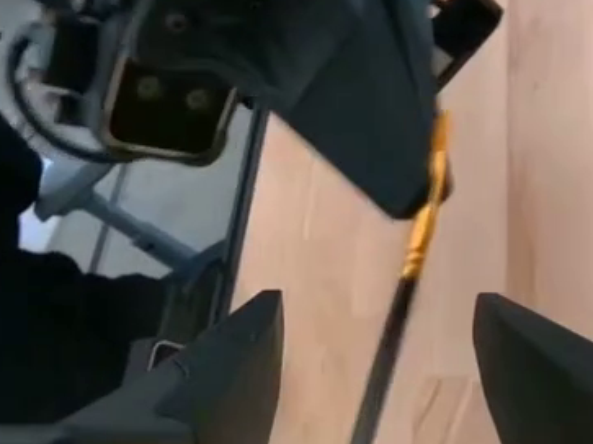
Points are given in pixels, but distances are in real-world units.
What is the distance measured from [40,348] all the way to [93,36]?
1.707ft

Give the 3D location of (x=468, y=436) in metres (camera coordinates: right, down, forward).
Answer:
(0.080, 0.100, 0.234)

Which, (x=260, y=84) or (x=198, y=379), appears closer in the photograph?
(x=198, y=379)

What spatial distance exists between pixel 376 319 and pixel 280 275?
8.7 centimetres

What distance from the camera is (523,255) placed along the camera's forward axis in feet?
0.824

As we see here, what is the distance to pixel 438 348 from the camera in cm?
26.2

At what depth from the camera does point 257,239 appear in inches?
15.25

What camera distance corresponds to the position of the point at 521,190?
0.266 meters

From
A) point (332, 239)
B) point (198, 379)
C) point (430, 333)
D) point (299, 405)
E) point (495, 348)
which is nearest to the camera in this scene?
point (198, 379)

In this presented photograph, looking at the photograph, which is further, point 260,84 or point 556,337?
point 260,84

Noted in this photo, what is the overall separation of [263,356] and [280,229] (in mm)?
290

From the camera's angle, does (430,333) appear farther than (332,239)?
No

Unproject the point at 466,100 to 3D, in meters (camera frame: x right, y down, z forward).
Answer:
(0.102, -0.073, 0.313)

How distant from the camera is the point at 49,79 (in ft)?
0.554

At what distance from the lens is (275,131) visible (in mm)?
424

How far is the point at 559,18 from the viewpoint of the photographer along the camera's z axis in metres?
0.292

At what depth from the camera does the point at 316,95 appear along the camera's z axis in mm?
119

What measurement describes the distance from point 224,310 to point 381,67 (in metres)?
0.294

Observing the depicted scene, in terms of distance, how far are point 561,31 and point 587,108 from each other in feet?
0.184

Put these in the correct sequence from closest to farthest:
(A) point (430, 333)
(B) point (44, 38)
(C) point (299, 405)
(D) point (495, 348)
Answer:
1. (D) point (495, 348)
2. (B) point (44, 38)
3. (A) point (430, 333)
4. (C) point (299, 405)

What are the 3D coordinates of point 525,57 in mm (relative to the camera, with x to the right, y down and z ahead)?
(131, -94, 297)

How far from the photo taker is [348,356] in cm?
29.5

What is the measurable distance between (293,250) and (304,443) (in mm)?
125
